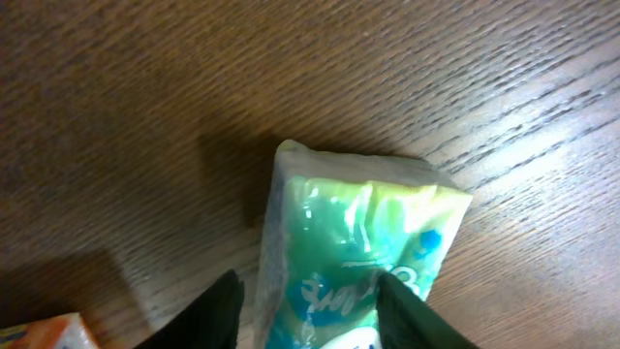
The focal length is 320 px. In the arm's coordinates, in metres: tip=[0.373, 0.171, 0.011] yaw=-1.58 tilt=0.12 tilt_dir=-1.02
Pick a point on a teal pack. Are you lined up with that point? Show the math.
Teal pack: at (366, 211)
Spot straight below the gripper: (306, 288)
Offset right in the picture ≈ 0.014 m
Offset up in the picture ≈ 0.029 m
Picture right, in the arm's axes = (cos(yaw), sin(yaw)) = (cos(-1.58), sin(-1.58)) = (-0.009, -1.000)
Picture up, in the arm's axes = (-sin(yaw), cos(yaw)) = (1.000, -0.009)
Move = offset right * picture right + offset up * picture up = 0.014 * (-0.009, -1.000) + 0.029 * (1.000, -0.009) = (0.029, -0.014) m
New position = tip + move = (0.373, 0.171) + (0.029, -0.014) = (0.402, 0.157) m
Distance to move = sqrt(0.029^2 + (-0.014)^2) = 0.032 m
Lined up (within 0.02 m)? 0.032 >= 0.02, so no
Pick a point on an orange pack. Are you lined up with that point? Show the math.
Orange pack: at (59, 333)
Spot straight below the gripper: (306, 288)
Offset right in the picture ≈ -0.082 m
Offset up in the picture ≈ -0.020 m
Picture right, in the arm's axes = (cos(yaw), sin(yaw)) = (cos(-1.58), sin(-1.58)) = (-0.009, -1.000)
Picture up, in the arm's axes = (-sin(yaw), cos(yaw)) = (1.000, -0.009)
Move = offset right * picture right + offset up * picture up = -0.082 * (-0.009, -1.000) + (-0.020) * (1.000, -0.009) = (-0.019, 0.082) m
New position = tip + move = (0.373, 0.171) + (-0.019, 0.082) = (0.354, 0.253) m
Distance to move = sqrt((-0.019)^2 + 0.082^2) = 0.084 m
Lined up (within 0.02 m)? 0.084 >= 0.02, so no
